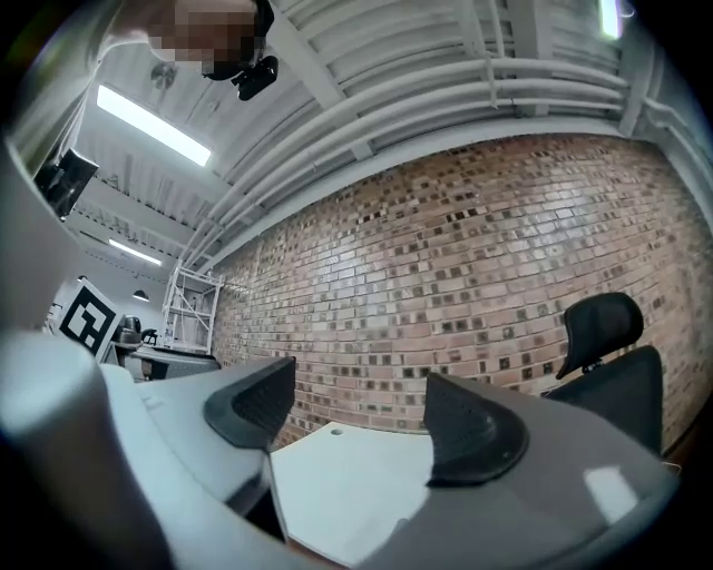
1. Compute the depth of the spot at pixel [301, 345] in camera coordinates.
The depth is 96.0 cm.
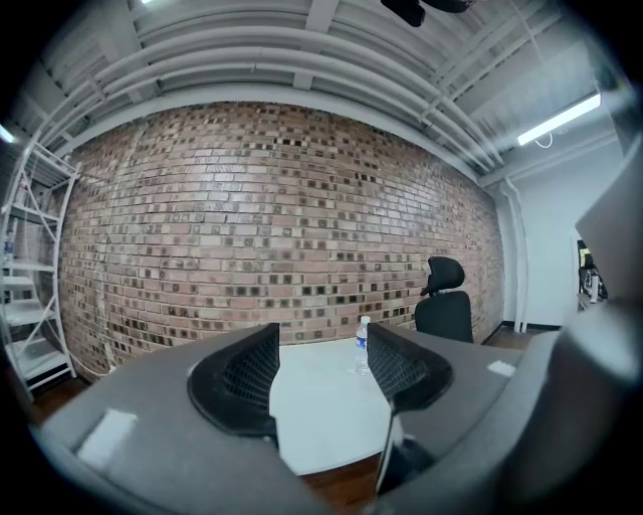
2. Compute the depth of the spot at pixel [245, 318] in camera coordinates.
The depth is 65.1 cm.
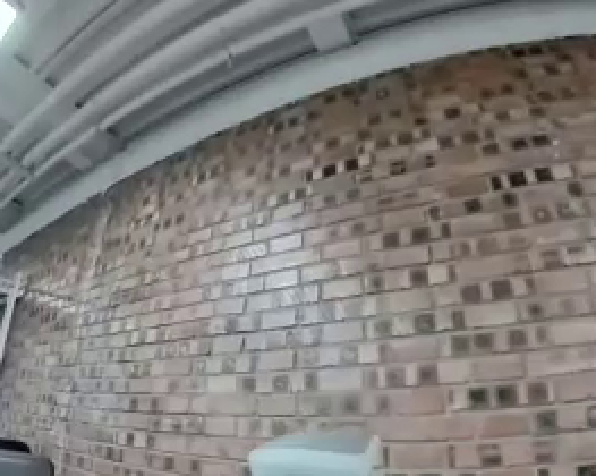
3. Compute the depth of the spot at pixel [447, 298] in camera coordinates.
The depth is 73.6 cm.
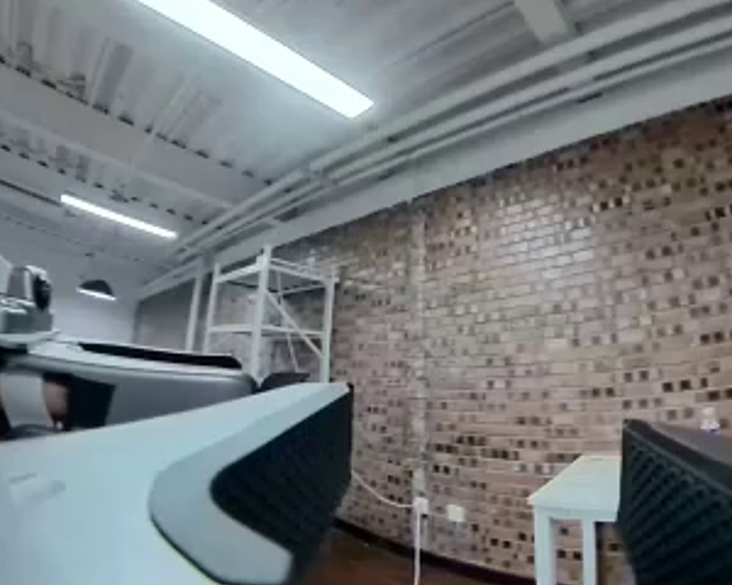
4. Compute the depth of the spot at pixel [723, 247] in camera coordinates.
The depth is 103.8 cm.
